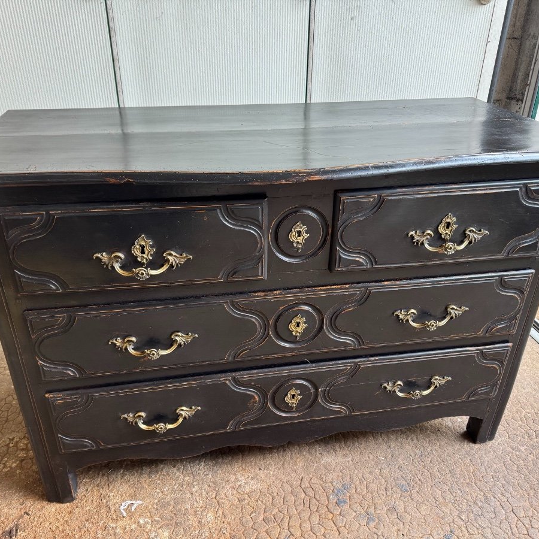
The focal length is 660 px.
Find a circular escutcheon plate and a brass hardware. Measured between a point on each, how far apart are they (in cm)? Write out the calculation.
Circular escutcheon plate: pixel (299, 234), depth ≈ 130.6 cm
Brass hardware: pixel (142, 258), depth ≈ 125.3 cm
Offset in the image plane ≈ 30.6 cm
Depth offset = 130.6 − 125.3 = 5.3 cm
Straight-line distance = √(offset in the image plane² + depth offset²) = √(30.6² + 5.3²) = 31.1 cm
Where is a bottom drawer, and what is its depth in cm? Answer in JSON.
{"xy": [272, 398], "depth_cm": 149.8}
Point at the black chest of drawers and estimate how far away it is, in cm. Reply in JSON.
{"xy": [260, 270], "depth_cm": 132.3}
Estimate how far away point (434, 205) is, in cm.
132.3
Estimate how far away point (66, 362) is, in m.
1.346
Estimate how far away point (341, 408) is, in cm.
155.2
